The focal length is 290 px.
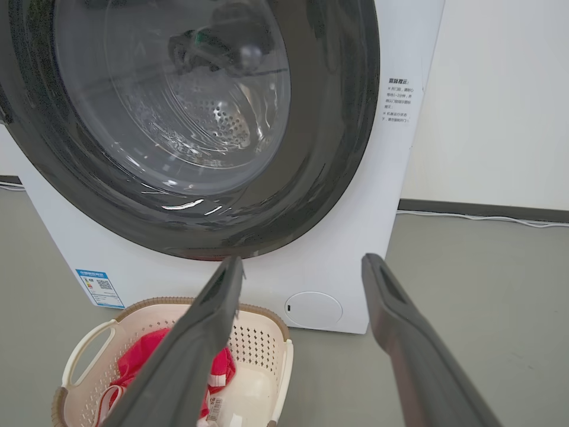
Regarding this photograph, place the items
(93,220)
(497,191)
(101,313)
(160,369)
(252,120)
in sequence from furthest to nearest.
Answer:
1. (497,191)
2. (101,313)
3. (93,220)
4. (252,120)
5. (160,369)

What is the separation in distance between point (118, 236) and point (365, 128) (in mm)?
443

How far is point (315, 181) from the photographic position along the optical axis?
0.356 m

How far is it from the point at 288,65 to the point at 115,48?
22.9 centimetres

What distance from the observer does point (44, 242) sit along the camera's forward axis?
0.874m

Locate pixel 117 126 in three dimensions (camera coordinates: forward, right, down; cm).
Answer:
(41.7, -23.6, -12.4)

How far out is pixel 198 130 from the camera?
0.407 m

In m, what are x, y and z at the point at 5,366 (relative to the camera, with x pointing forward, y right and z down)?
(0.565, -0.552, 0.303)

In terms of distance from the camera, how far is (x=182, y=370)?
65 mm

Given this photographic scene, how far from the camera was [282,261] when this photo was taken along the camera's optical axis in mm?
483

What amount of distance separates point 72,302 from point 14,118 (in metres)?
0.479

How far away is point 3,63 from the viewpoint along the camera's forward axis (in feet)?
1.127

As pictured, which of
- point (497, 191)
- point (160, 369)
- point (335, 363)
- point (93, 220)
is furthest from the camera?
point (497, 191)

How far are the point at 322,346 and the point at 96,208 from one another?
465 millimetres

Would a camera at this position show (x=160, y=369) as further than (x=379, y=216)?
No

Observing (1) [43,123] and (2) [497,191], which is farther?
(2) [497,191]

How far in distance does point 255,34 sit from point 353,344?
0.549 meters

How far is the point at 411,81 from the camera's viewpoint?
0.312 m

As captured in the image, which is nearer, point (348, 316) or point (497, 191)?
point (348, 316)

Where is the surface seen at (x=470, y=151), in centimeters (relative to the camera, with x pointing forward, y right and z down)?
(76.2, 50.9, -16.9)

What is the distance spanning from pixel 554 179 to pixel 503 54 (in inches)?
15.85

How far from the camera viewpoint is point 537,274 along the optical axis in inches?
26.82

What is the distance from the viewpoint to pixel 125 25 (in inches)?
13.56
